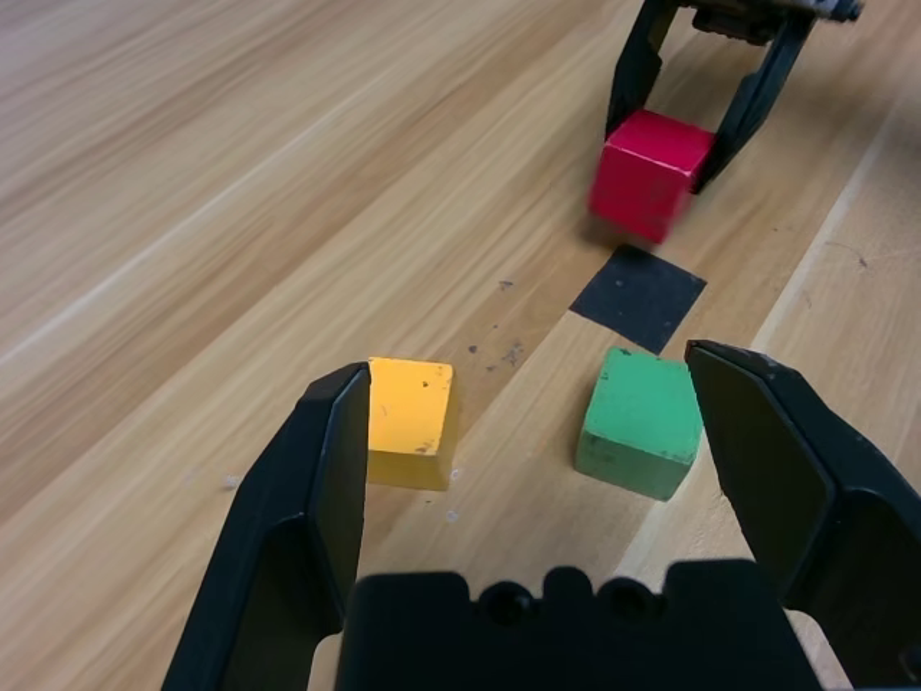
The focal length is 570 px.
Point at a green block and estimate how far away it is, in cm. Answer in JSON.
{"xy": [641, 431], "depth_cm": 20.6}
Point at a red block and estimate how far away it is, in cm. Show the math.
Pixel: (654, 154)
Endpoints: (621, 226), (669, 118)
Apparent span = √((669 − 621)² + (226 − 118)²) = 118 px
Real span ≈ 5.3 cm
Distance from the camera = focal length × real span / apparent span = 570 × 5.3 / 118 = 25.6 cm
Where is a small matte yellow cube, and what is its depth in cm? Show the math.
Pixel: (413, 406)
Endpoints: (410, 488), (414, 361)
Apparent span = √((414 − 410)² + (488 − 361)²) = 127 px
Real span ≈ 5.3 cm
Distance from the camera = focal length × real span / apparent span = 570 × 5.3 / 127 = 23.8 cm
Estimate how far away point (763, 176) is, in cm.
32.6
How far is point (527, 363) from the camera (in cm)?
27.0
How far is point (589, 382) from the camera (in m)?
0.262
